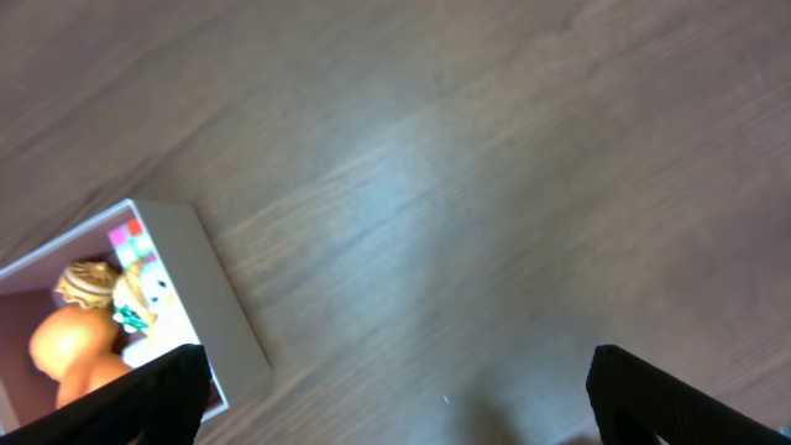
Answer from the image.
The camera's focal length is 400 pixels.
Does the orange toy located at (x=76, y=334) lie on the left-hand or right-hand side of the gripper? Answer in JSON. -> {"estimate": "left"}
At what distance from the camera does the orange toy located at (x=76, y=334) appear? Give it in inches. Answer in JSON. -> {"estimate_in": 14.7}
